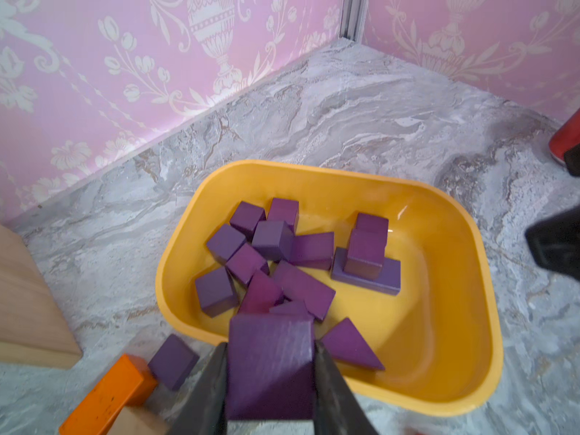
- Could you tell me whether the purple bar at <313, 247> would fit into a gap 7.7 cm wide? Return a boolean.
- True
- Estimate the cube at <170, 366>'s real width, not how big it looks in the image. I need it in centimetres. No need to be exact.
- Around 3 cm
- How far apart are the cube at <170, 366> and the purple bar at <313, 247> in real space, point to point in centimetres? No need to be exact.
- Around 16 cm
